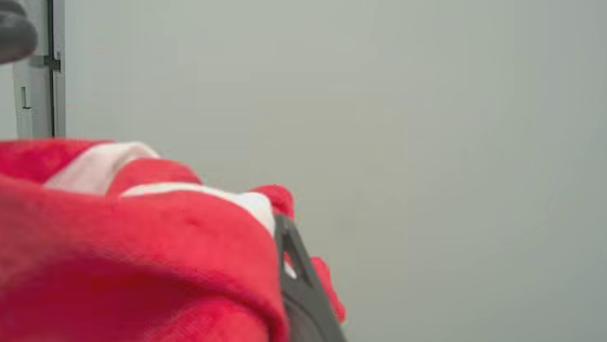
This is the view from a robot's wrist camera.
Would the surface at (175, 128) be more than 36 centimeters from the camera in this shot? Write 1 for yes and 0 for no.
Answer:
1
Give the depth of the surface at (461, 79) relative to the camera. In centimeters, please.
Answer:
53
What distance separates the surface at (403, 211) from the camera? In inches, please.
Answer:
23
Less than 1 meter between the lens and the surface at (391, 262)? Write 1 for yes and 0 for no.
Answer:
1
